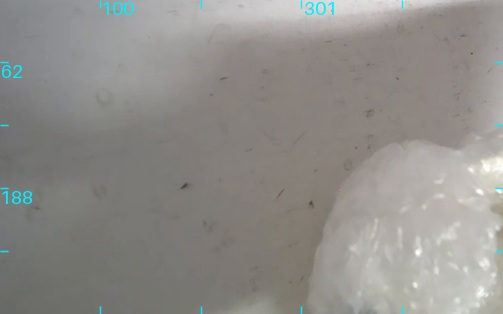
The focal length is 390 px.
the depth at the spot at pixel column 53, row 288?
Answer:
about 12 centimetres
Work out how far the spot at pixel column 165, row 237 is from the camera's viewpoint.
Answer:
about 13 centimetres
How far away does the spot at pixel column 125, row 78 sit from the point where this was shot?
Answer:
about 12 centimetres
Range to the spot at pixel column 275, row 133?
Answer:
about 13 centimetres
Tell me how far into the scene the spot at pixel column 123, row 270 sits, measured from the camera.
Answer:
about 12 centimetres
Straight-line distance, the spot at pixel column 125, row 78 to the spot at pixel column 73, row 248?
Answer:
about 4 centimetres
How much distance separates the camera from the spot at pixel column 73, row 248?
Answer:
about 12 centimetres
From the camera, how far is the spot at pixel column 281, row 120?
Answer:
about 13 centimetres
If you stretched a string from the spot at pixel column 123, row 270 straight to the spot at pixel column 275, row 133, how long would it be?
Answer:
about 6 centimetres
